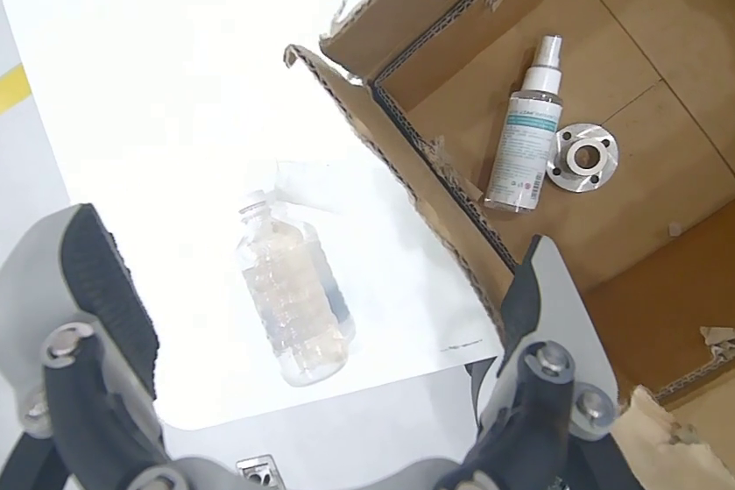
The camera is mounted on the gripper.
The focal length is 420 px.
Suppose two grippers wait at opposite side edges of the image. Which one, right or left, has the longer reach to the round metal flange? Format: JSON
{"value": "left"}

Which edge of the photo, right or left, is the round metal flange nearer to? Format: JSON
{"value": "right"}

